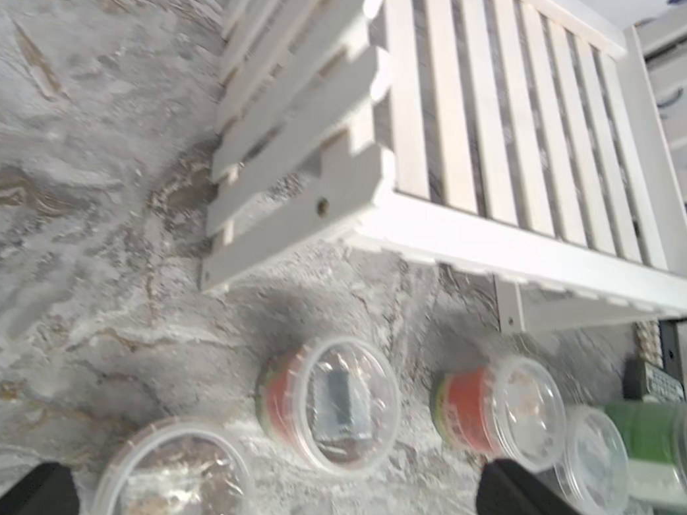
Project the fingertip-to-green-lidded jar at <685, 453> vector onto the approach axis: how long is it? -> It's 18.1 centimetres.
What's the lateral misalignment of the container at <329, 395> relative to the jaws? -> Probably 2.7 centimetres to the right.
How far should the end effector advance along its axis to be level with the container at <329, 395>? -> Around 11.3 centimetres forward.
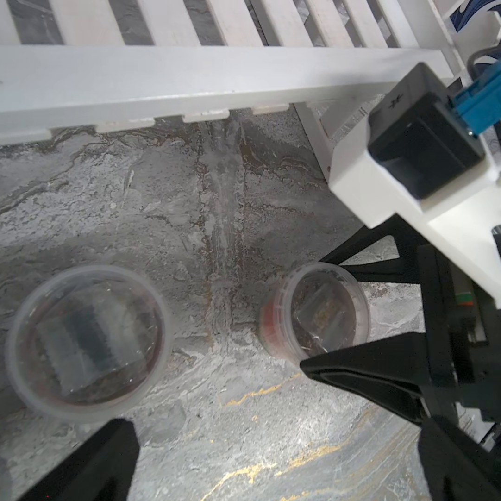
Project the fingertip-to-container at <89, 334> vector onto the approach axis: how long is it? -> It's 5.5 centimetres.
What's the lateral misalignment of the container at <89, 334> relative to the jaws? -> Probably 9.1 centimetres to the left.
